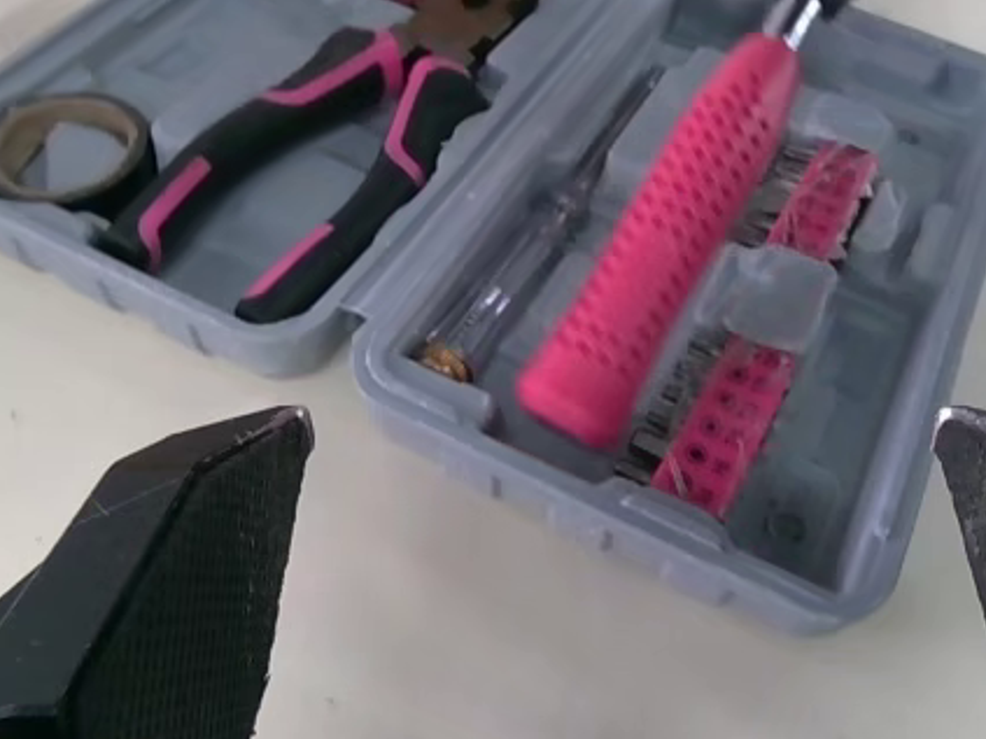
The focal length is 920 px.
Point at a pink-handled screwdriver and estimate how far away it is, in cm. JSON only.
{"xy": [581, 381], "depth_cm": 19.3}
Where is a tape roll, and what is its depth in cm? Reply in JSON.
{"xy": [17, 136], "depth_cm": 23.6}
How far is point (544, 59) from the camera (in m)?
0.26
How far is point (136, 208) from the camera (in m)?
0.22
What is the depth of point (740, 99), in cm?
21.9
